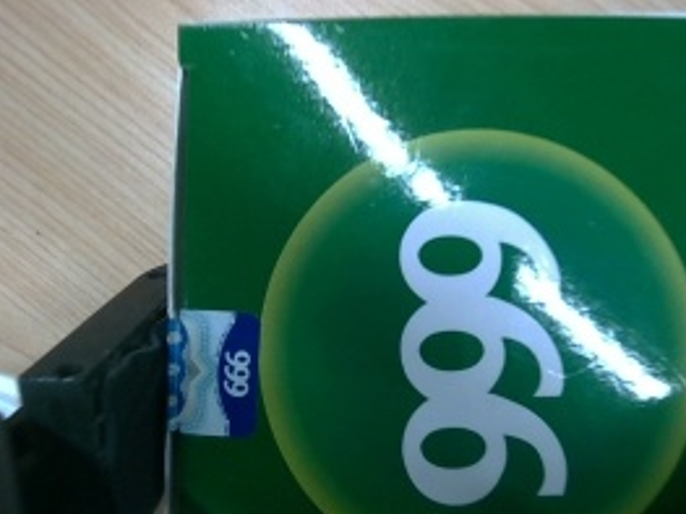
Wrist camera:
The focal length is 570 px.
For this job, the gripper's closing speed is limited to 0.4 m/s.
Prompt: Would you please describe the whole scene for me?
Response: A glossy green box with large pale digits inside a yellow-green ring fills most of the view, with bright glare across its face. A small blue and silvery sticker sits on its left edge, next to a dark gripper-like part. The surface behind it is light wood grain.

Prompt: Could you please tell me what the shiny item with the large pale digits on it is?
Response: A box

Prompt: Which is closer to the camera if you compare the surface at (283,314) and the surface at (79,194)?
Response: surface at (283,314)

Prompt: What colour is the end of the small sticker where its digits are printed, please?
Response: Dark blue

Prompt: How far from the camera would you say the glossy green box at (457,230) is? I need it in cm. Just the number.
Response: 7.2

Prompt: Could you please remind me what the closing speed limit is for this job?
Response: 0.4 m/s

